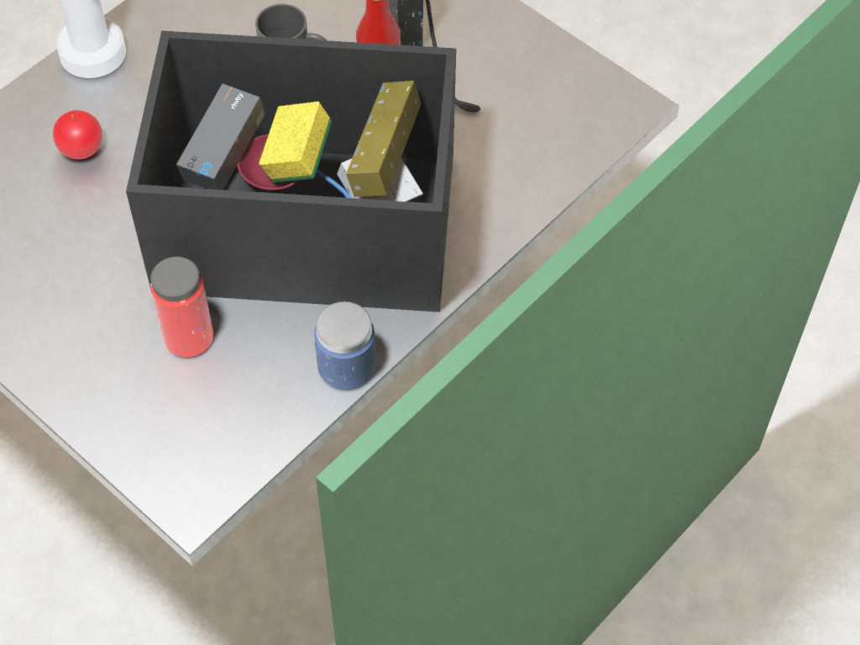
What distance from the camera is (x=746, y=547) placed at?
268.7 cm

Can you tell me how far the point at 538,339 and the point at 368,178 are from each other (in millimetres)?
529

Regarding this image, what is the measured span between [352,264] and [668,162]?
0.606 metres

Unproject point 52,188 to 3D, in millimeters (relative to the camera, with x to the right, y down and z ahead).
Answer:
(-518, -184, 2212)

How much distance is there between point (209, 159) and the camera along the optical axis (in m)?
2.003

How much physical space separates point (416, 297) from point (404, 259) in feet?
0.279

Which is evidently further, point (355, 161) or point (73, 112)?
point (73, 112)

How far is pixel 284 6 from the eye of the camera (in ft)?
7.382

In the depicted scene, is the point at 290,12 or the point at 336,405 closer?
the point at 336,405

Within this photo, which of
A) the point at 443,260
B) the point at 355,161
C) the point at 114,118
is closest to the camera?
the point at 355,161

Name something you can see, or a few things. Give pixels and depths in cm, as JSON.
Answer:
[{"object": "box", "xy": [384, 139], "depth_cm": 200.1}]

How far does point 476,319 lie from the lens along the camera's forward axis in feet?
9.602

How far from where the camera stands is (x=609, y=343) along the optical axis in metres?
1.696

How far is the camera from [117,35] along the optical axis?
7.601 ft

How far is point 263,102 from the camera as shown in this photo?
7.090 ft

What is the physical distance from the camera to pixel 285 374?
2.055m

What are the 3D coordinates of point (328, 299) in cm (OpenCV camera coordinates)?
(-13.2, -3.0, 210.0)

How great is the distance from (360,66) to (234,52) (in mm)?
163
